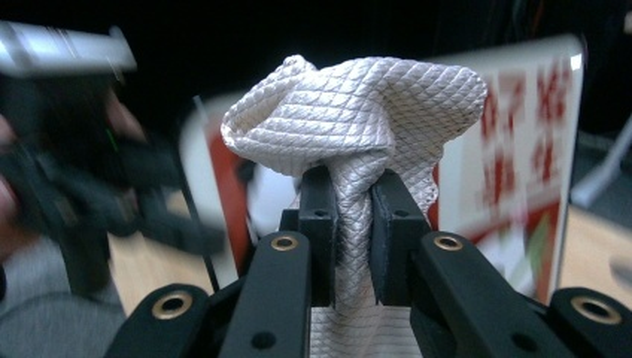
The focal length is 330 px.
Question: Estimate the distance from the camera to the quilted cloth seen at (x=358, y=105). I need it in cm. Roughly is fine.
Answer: 9 cm

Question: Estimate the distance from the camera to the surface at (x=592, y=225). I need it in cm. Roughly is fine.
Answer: 48 cm

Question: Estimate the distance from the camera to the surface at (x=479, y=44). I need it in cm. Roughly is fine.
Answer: 132 cm

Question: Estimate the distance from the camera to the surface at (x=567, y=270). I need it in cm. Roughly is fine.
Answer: 42 cm

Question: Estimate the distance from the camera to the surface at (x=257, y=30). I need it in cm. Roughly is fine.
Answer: 136 cm

